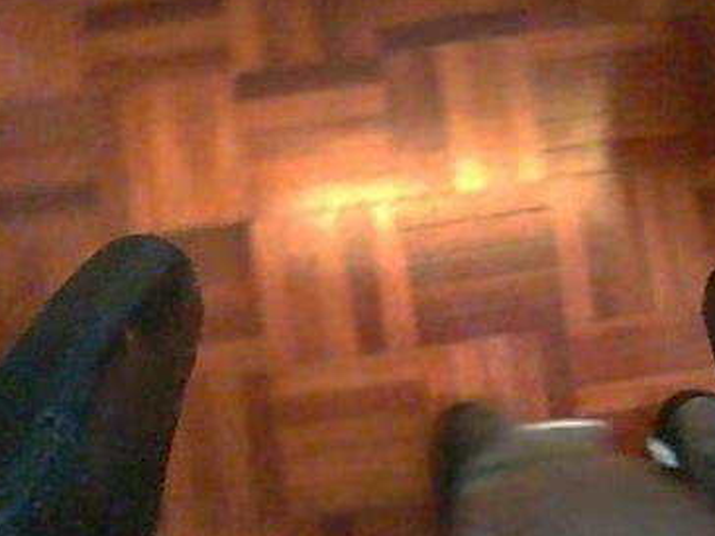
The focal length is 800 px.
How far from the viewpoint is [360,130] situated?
0.64 metres

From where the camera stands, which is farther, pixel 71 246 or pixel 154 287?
pixel 71 246

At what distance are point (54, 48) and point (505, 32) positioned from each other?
0.36 metres

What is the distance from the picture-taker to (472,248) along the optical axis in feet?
2.06

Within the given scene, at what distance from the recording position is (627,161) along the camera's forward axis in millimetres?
627

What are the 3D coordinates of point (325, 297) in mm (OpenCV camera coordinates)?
(-25, 23, 631)

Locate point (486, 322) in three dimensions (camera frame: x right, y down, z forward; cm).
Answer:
(10.1, 4.3, 62.6)

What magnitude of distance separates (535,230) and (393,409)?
0.586 feet

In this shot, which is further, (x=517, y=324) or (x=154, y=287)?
(x=517, y=324)

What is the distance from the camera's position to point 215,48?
64.1 cm

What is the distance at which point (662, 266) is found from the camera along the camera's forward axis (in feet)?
2.04

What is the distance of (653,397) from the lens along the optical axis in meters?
0.62

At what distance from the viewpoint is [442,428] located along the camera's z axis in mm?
617

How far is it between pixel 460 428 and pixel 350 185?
206mm

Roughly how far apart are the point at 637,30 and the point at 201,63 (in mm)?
352

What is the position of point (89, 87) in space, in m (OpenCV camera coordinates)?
(-0.214, -0.145, 0.646)

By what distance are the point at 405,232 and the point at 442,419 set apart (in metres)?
0.15

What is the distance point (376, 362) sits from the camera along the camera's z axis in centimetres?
62.7

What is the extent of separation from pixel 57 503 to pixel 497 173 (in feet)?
1.94

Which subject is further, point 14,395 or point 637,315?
point 637,315

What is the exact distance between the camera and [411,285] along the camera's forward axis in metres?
0.63
